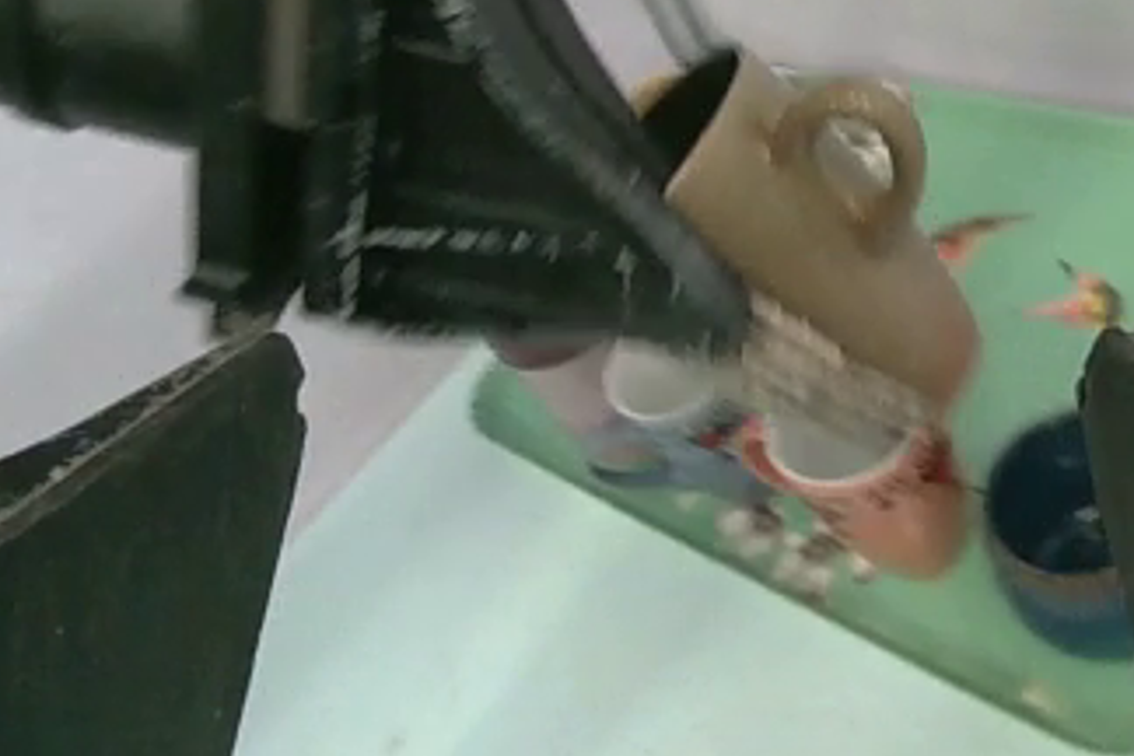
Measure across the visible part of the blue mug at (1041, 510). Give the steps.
Physical size ≈ 8.2 cm
Edges: (1023, 432), (1075, 653)
Size in the image = √((1075 − 1023)² + (653 − 432)²) = 227 px
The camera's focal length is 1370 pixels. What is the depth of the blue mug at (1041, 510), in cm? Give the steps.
Distance from the camera = focal length × physical size / size in the image = 1370 × 8.2 / 227 = 49.5 cm
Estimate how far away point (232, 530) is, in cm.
12.8
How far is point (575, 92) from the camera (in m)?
0.254
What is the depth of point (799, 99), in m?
0.273
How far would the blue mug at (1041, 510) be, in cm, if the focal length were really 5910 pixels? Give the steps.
Distance from the camera = focal length × physical size / size in the image = 5910 × 8.2 / 227 = 213.5 cm
